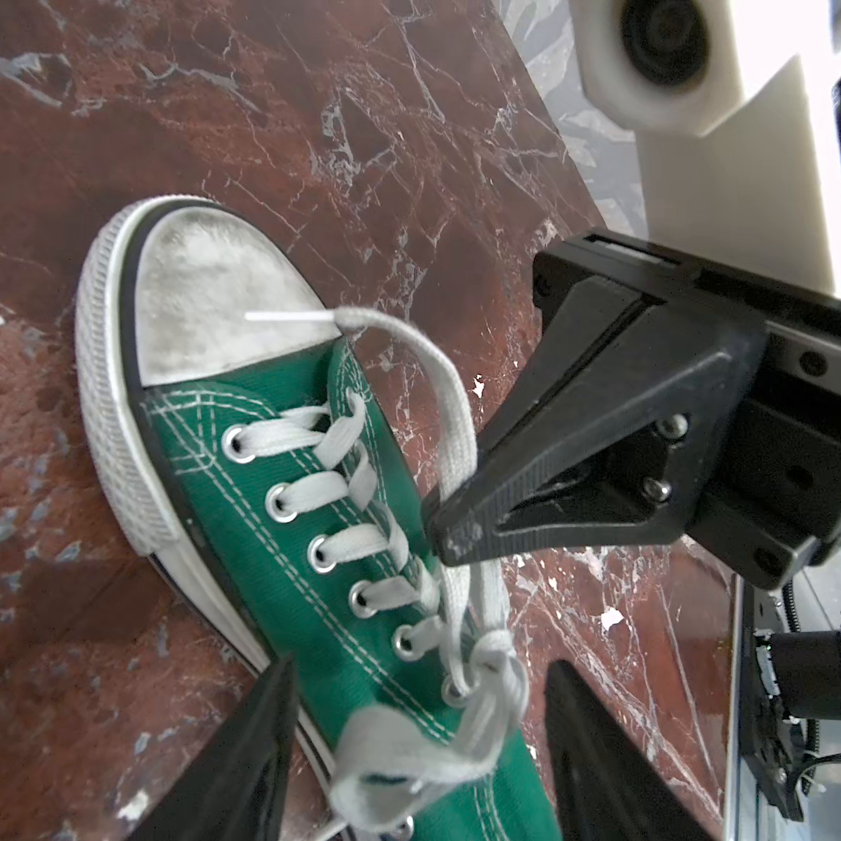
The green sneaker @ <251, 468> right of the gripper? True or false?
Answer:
false
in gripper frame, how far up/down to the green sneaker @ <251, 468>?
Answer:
2.2 cm up
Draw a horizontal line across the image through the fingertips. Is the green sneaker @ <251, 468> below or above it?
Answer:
above
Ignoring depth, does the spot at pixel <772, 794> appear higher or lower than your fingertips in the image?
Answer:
lower
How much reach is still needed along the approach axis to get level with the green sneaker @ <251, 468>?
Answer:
about 4.4 cm
